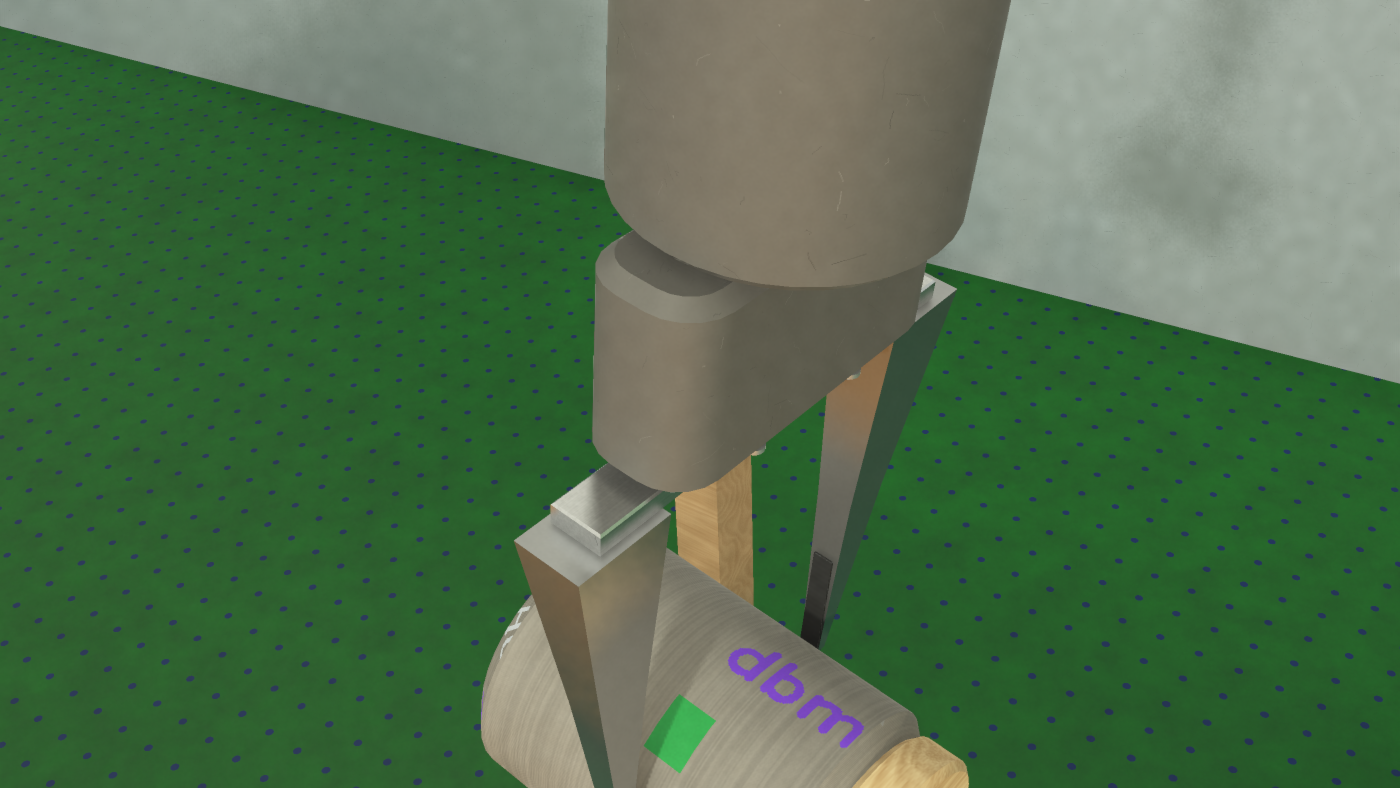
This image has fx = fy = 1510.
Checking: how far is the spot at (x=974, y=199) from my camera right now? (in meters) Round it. 2.5m.
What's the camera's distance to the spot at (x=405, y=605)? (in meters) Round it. 2.0m.
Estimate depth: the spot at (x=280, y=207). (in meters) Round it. 2.8m.
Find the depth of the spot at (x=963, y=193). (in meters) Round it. 0.3m.
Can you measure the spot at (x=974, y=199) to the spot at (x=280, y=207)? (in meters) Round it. 1.3m.
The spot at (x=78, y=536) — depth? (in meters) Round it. 2.1m.
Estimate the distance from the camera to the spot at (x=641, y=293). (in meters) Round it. 0.3m.
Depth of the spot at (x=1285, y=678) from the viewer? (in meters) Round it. 1.8m.
